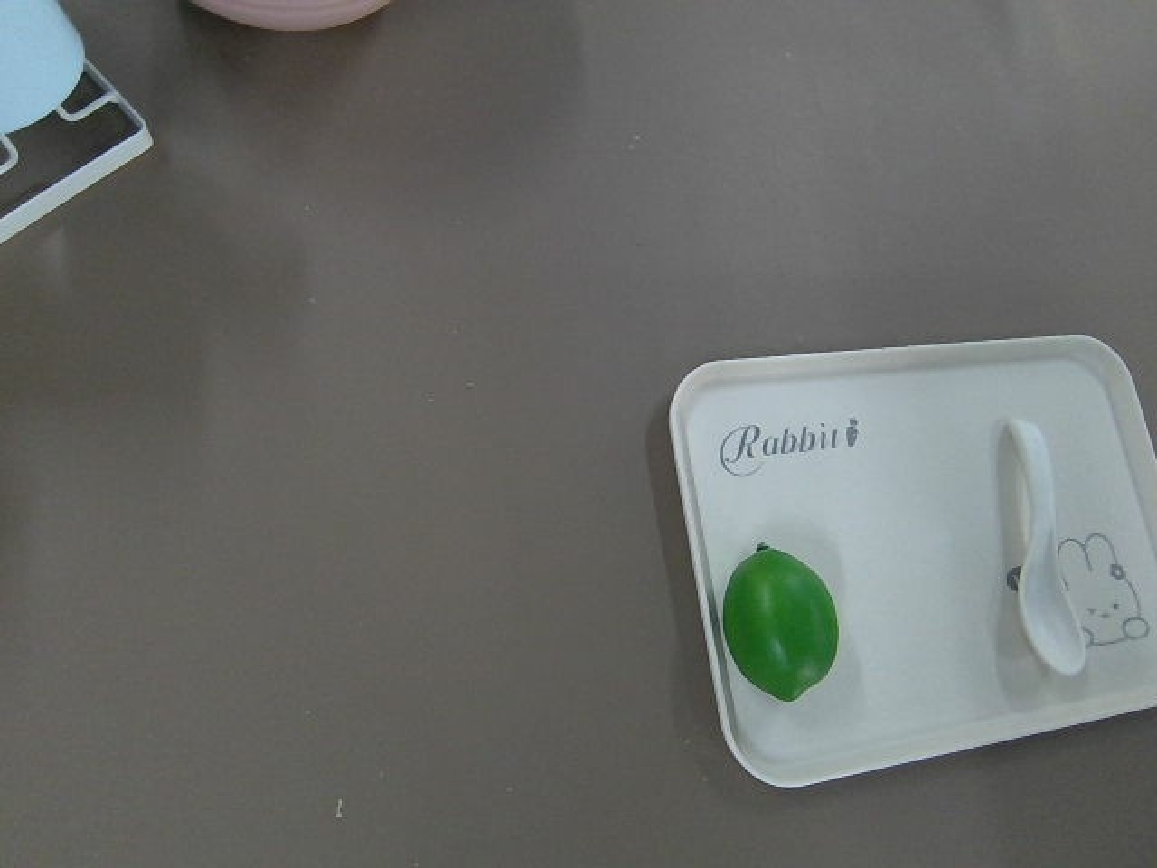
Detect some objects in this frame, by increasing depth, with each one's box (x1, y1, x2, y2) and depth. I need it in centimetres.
1. light blue cup: [0, 0, 85, 134], 33.1 cm
2. green lime: [723, 544, 839, 702], 39.8 cm
3. white wire rack: [0, 61, 152, 244], 40.4 cm
4. white spoon: [1007, 420, 1086, 675], 46.9 cm
5. white rectangular tray: [671, 336, 1157, 787], 47.7 cm

